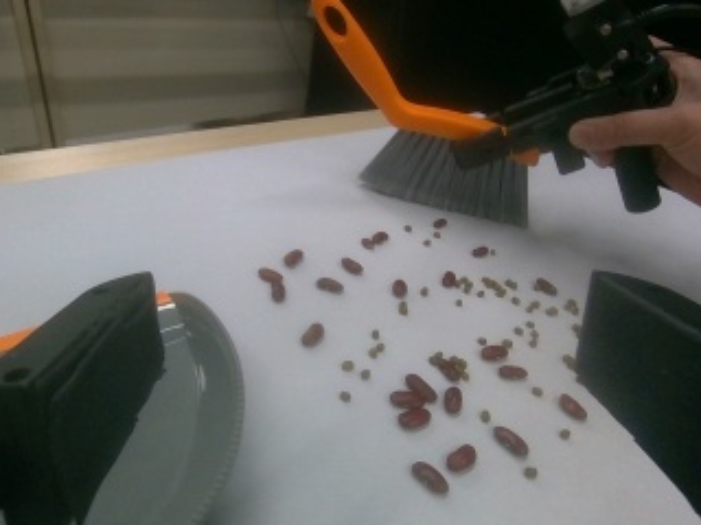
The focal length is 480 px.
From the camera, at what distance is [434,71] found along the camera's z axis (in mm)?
1267

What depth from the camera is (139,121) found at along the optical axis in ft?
4.70

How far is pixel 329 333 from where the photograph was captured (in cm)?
25.9

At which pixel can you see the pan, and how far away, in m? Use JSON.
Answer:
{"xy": [196, 436], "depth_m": 0.192}

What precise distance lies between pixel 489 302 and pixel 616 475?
0.388 ft

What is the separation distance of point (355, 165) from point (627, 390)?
0.39m

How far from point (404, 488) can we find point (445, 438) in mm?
34

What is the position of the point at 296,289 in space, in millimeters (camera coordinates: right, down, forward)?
(-33, 16, 285)

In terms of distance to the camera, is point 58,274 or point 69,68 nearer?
point 58,274

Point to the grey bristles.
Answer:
(450, 173)

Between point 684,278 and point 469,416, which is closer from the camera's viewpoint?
point 469,416

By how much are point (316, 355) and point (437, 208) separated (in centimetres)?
20.8

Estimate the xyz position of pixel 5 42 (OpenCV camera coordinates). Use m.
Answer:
(-0.839, -0.536, 1.099)

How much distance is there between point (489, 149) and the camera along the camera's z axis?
13.83 inches

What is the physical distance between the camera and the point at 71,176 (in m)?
0.35

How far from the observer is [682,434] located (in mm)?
74

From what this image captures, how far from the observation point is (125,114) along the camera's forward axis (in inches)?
55.00

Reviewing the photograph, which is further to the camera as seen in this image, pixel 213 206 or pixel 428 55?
pixel 428 55

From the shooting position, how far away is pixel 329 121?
0.61 m
